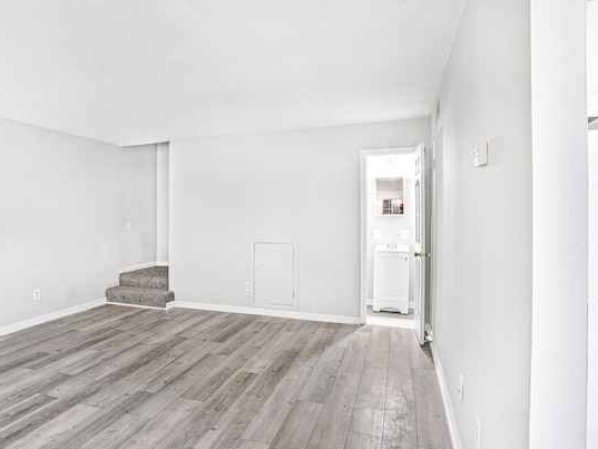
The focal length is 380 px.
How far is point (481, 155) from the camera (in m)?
1.509
